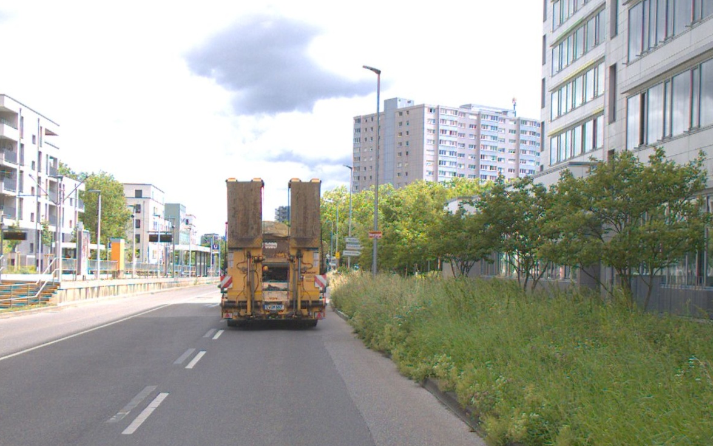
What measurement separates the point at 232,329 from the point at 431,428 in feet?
51.8

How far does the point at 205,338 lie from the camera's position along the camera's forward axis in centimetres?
2192

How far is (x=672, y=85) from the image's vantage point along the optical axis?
112 feet

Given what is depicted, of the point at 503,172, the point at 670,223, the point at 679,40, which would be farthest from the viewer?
the point at 679,40

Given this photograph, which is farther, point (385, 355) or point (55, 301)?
point (55, 301)

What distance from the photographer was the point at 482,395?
9015 mm

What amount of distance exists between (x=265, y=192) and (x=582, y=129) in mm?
49070

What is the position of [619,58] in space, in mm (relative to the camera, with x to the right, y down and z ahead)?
(10447, -6202, 39605)

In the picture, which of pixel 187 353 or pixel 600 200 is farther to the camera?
pixel 600 200

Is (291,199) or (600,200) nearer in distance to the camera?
(600,200)

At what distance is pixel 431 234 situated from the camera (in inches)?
1500

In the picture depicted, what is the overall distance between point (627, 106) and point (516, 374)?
30.4m

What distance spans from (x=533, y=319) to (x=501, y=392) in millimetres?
6946

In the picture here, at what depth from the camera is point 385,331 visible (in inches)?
694

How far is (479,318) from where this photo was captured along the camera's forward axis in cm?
1582

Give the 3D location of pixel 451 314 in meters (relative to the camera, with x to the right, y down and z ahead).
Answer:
(1.53, 1.41, 15.87)

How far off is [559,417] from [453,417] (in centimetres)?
250

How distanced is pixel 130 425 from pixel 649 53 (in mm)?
30974

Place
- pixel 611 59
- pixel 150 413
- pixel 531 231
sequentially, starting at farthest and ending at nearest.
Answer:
pixel 611 59
pixel 531 231
pixel 150 413

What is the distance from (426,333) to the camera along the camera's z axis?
13.9m

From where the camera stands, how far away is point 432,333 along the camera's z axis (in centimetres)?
1363

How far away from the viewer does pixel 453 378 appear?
1123 centimetres

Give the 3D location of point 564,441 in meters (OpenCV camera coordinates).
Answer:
(1.42, 1.42, 6.69)
